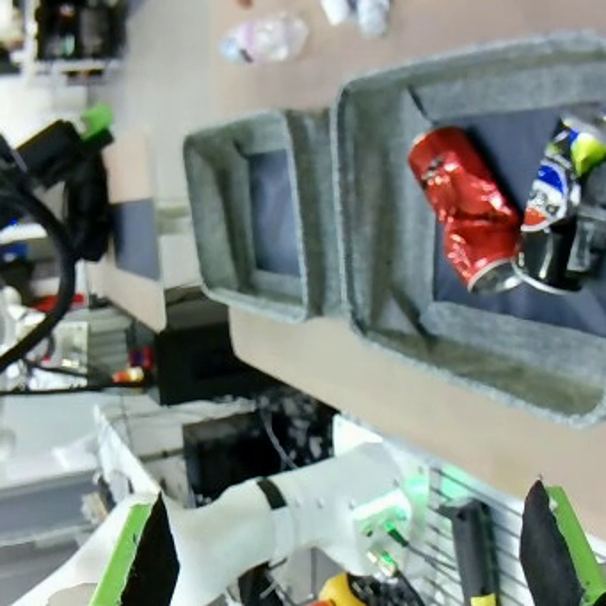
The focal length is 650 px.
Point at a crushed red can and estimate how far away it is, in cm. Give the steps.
Pixel: (480, 221)
Edge pixels: (439, 222), (505, 195)
Apparent size = √((505 − 439)² + (222 − 195)²) = 71 px
Real size ≈ 5.3 cm
Depth = focal length × real size / apparent size = 650 × 5.3 / 71 = 48.5 cm
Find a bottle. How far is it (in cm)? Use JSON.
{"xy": [263, 39], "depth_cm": 69.0}
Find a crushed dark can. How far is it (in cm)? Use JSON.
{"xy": [583, 144], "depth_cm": 33.8}
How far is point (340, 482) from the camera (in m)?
0.882
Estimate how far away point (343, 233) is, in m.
0.544
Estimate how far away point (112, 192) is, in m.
2.120
